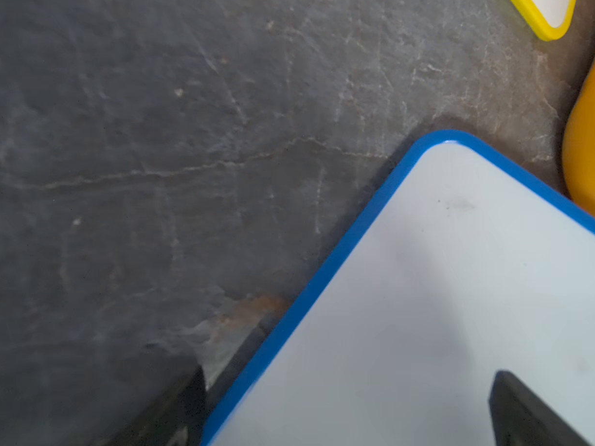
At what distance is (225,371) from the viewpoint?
0.355 ft

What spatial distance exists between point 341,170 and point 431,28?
7.1 centimetres

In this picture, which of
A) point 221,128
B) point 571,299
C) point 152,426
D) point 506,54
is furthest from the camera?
point 506,54

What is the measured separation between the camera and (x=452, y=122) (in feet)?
0.455

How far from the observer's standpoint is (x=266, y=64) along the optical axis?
101 mm

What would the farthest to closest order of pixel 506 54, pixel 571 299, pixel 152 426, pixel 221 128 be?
pixel 506 54, pixel 571 299, pixel 221 128, pixel 152 426

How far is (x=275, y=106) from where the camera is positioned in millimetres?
104

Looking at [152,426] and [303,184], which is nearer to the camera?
[152,426]

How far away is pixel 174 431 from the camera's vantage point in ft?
0.277

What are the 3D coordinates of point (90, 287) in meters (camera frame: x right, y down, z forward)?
(-0.051, 0.015, 0.090)

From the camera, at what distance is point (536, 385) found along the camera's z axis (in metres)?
0.120

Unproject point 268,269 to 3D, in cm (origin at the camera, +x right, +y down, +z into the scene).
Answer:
(-0.9, 1.4, 11.0)

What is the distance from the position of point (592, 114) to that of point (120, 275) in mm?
225

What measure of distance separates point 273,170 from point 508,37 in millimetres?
140

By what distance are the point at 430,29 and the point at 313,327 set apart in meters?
0.120

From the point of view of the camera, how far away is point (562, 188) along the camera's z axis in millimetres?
187

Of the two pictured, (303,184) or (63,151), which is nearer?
(63,151)

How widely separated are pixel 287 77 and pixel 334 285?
0.225 ft

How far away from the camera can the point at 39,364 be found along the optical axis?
0.088 m

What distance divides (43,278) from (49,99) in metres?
0.039

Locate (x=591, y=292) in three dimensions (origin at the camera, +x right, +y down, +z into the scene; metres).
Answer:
(0.119, 0.026, 0.120)

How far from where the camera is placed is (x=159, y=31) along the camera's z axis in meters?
0.089

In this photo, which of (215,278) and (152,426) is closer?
(152,426)
